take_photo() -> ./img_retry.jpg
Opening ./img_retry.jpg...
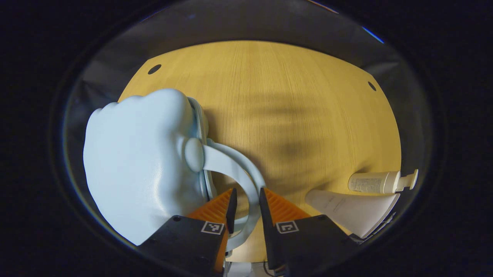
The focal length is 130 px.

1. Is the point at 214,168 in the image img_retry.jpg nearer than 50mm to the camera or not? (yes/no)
no
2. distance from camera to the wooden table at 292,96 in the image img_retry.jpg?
231mm
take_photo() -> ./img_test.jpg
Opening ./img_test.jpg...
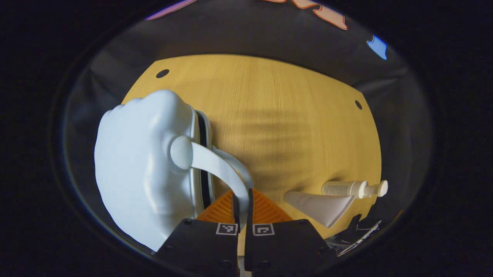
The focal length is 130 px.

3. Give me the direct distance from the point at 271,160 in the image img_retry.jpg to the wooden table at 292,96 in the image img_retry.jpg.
156mm
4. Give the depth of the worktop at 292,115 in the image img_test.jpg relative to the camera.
289mm
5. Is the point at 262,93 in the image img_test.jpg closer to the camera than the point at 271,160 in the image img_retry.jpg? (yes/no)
no
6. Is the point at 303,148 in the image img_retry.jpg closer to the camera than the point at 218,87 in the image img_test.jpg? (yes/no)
yes
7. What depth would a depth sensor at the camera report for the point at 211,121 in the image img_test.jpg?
259mm
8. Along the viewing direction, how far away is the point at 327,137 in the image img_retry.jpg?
214mm
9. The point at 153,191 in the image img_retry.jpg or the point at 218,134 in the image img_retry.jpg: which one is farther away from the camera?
the point at 218,134 in the image img_retry.jpg
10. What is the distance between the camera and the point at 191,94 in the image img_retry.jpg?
231mm
